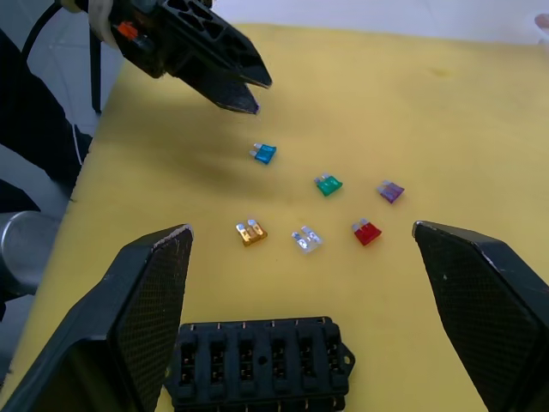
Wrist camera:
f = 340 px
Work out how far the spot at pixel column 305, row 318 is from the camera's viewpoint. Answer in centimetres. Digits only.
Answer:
20.8
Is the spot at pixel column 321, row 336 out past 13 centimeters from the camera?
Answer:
Yes.
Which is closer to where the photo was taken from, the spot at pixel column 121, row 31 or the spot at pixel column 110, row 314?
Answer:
spot at pixel column 110, row 314
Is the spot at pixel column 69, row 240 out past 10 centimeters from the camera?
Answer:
Yes.
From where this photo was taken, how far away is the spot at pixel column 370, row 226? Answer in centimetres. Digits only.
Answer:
25.6
